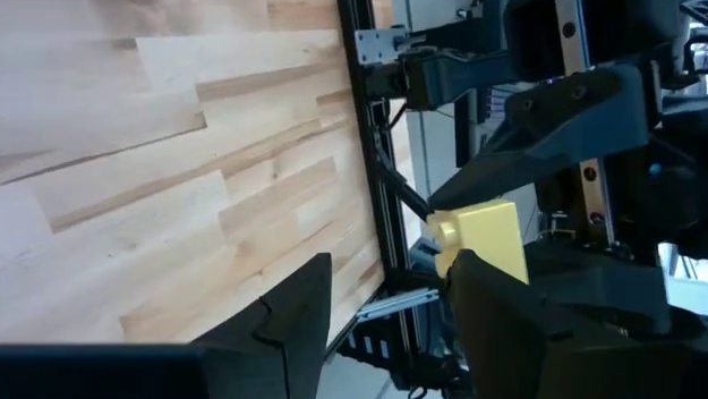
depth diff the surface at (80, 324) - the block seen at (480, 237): 16.9 cm
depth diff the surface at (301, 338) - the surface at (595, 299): -6.8 cm
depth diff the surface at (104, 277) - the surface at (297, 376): 23.3 cm
